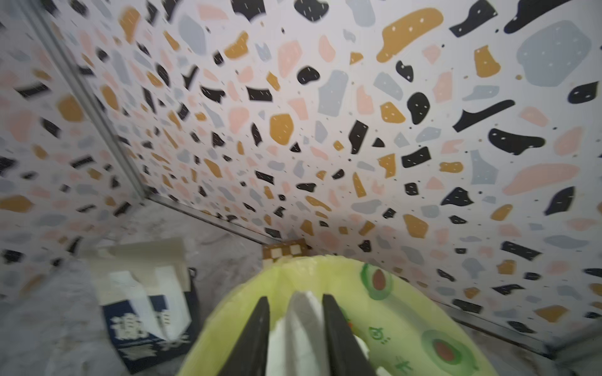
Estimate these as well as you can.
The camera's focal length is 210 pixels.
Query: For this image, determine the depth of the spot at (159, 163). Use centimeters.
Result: about 66 centimeters
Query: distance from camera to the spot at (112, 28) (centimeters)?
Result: about 43 centimeters
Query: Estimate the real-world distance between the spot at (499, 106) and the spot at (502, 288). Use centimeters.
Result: about 35 centimeters
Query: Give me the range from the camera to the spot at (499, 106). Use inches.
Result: about 11 inches
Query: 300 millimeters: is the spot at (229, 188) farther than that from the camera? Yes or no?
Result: yes
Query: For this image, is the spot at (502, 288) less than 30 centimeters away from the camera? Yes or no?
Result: no
